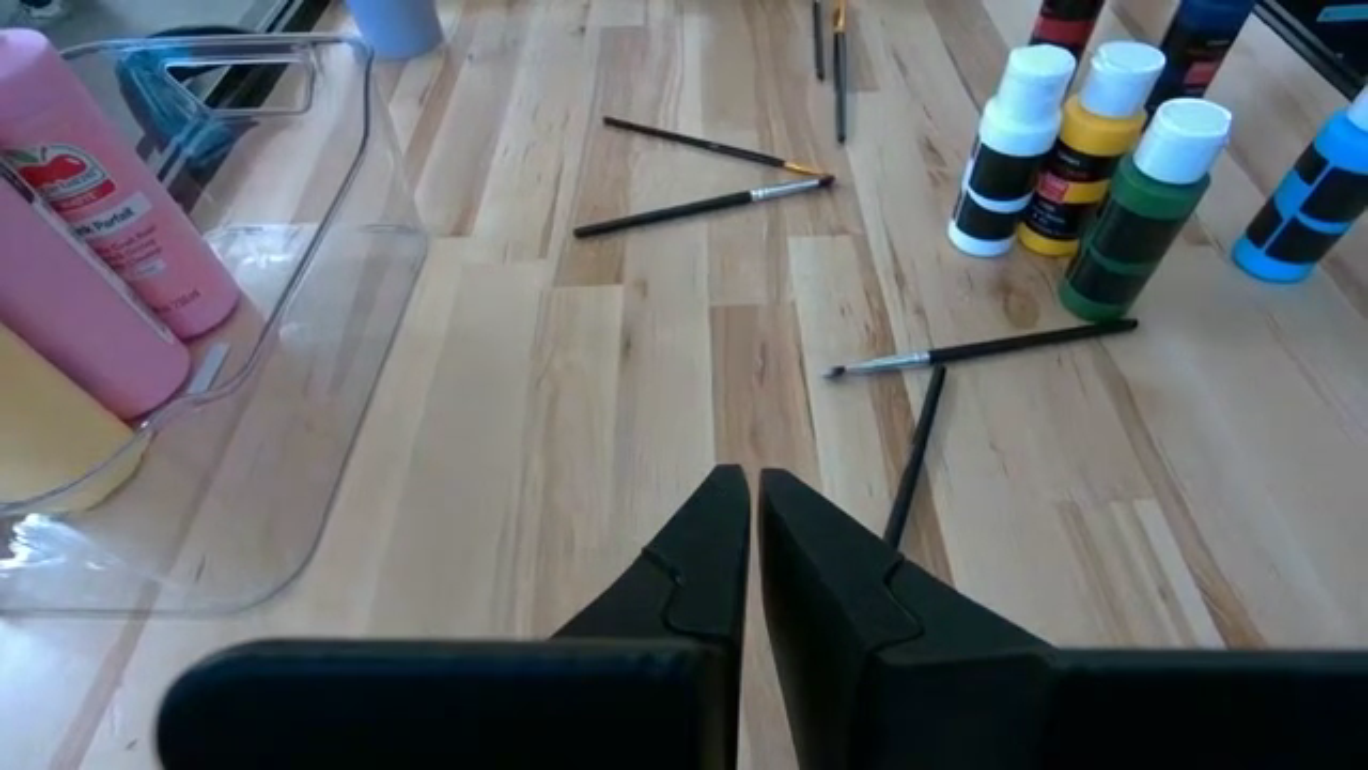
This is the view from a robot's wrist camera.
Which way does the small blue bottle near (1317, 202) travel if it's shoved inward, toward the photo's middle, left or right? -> Left
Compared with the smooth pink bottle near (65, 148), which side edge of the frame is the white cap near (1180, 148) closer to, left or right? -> Right
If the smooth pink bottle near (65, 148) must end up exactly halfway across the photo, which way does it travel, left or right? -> Right
